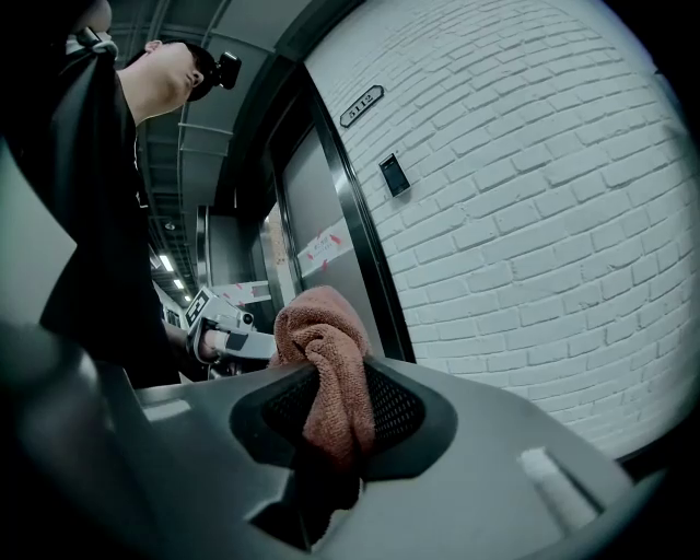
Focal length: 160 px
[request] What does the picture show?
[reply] A fisheye view of a gripper with a reddish-brown cloth, in a corridor with a white brick wall, a door, and a person in dark clothes wearing a head-mounted device.
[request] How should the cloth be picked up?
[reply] Pinch a thick fold of the soft fabric and lift it gently.
[request] Find the distance between point (x=428, y=289) and the camera.
[reply] 494 millimeters
[request] Not the pixel distance, the real one: how far is the reddish-brown cloth located at (x=326, y=373) from point (x=503, y=273)?
[reply] 494 millimeters
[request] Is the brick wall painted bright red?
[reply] No, the bricks are white.
